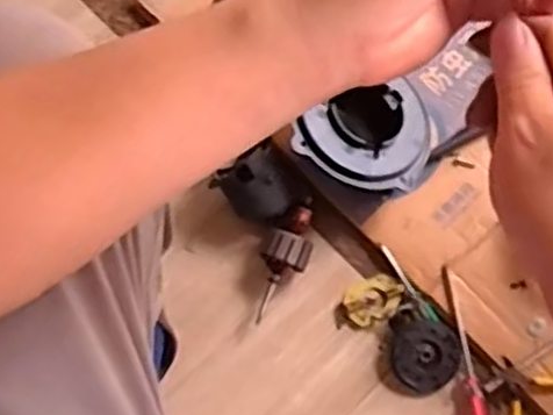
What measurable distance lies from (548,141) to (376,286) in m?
0.53

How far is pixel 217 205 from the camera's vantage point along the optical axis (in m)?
0.85

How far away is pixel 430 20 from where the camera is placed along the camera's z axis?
1.138 feet

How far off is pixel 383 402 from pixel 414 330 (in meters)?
0.08

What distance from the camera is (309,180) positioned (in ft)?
2.74

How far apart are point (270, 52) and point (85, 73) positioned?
75 millimetres

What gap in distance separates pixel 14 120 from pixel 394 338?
0.56 m

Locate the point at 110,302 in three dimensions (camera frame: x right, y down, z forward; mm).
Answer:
(-86, 50, 436)

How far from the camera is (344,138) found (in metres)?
0.80

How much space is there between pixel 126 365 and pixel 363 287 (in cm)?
43.3

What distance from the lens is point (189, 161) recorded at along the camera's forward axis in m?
0.35

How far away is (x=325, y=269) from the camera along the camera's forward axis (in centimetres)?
84.6

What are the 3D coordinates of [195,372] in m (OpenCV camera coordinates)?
(-0.080, 0.166, 0.832)

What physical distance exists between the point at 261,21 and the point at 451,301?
555mm

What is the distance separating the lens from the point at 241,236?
0.85 meters

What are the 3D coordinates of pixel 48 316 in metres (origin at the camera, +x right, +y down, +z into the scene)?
(-0.112, 0.054, 0.414)

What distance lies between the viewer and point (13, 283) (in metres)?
0.35

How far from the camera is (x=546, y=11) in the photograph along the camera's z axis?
359mm
